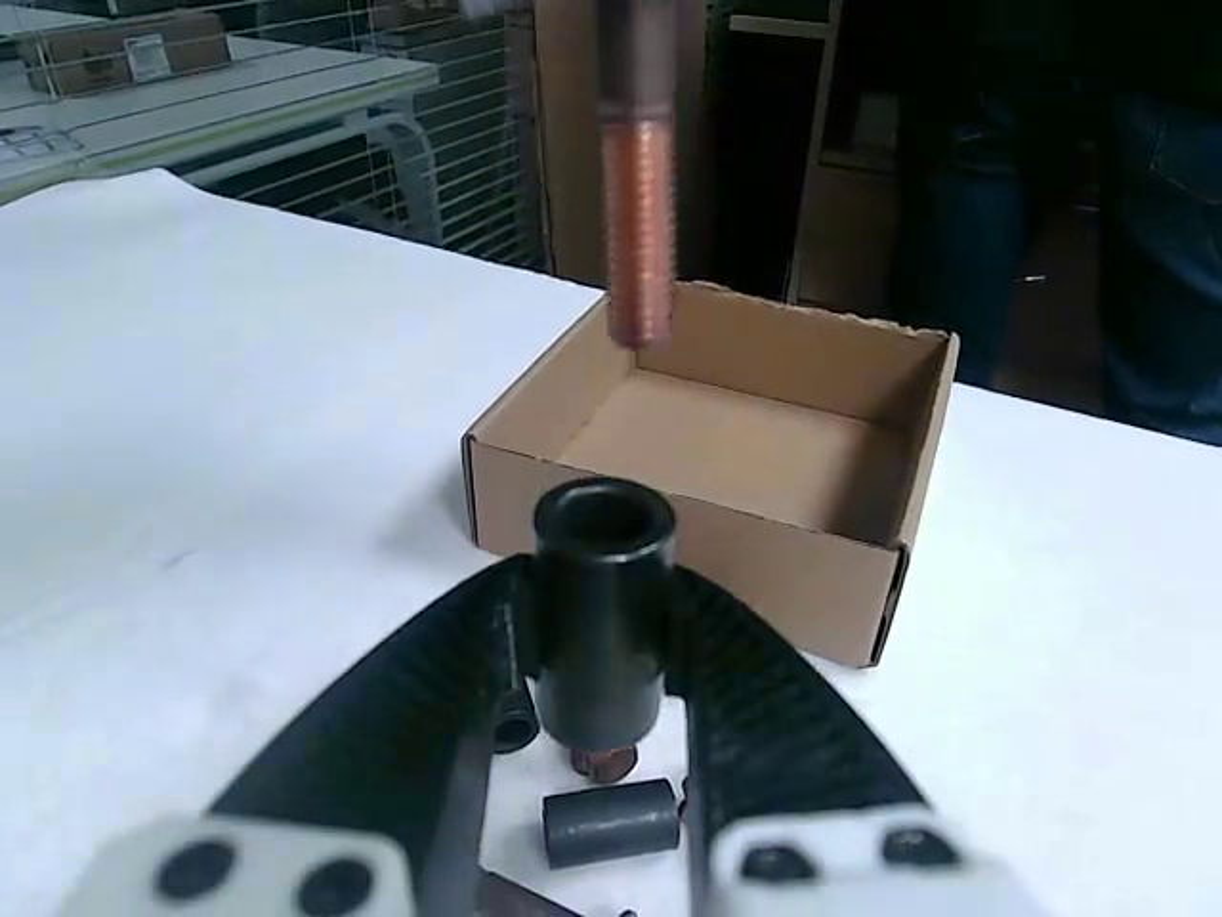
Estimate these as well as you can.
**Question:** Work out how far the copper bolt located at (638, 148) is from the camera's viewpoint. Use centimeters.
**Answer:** 11.1 centimeters

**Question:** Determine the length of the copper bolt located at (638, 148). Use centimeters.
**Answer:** 2.9 centimeters

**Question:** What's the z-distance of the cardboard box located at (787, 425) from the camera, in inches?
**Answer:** 16.0 inches

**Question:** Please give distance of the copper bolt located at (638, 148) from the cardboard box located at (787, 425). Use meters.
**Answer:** 0.305 meters

